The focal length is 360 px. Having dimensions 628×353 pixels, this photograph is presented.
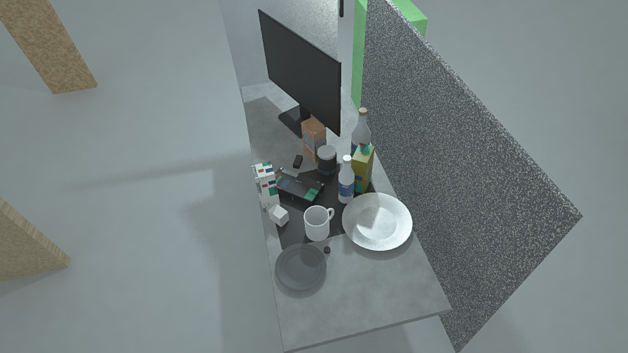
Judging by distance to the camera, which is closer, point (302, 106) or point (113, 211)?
point (302, 106)

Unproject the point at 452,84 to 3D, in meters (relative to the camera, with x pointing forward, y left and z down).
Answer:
(1.191, -0.461, -0.307)

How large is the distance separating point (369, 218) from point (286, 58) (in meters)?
0.793

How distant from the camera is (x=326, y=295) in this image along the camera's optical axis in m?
1.182

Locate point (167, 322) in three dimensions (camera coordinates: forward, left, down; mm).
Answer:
(1749, 715, 715)

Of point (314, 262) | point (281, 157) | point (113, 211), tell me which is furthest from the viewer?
point (113, 211)

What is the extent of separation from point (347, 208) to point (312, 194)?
14.6cm

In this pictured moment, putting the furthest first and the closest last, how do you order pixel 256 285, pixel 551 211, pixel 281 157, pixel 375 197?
pixel 256 285 → pixel 281 157 → pixel 375 197 → pixel 551 211

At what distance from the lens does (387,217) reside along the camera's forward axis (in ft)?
4.489

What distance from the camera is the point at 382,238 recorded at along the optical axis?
1309 millimetres

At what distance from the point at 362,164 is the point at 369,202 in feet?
0.561

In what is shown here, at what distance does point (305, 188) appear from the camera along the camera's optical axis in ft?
4.709

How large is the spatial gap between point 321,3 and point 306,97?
51.6cm

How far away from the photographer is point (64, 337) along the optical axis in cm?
172.3

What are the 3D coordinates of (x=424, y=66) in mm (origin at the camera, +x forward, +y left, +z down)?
(1357, -419, -419)

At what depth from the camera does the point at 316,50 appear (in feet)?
4.441

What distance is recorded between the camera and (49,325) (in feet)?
5.794

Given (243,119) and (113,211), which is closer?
(113,211)

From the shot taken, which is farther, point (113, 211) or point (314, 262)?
point (113, 211)

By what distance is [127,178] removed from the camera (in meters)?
2.391

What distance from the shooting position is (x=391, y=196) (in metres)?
1.409

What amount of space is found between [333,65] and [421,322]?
1245mm

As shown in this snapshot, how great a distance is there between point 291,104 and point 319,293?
3.373ft
